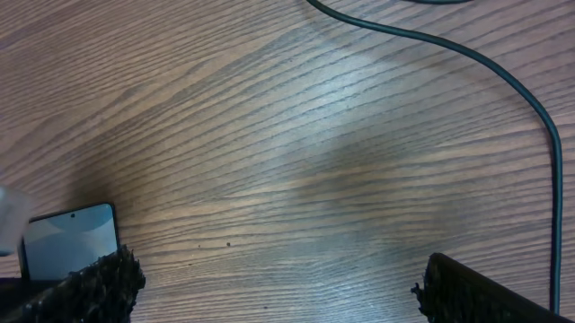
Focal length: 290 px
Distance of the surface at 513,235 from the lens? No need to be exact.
around 22 cm

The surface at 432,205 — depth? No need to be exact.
around 23 cm

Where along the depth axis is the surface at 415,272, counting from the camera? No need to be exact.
around 23 cm

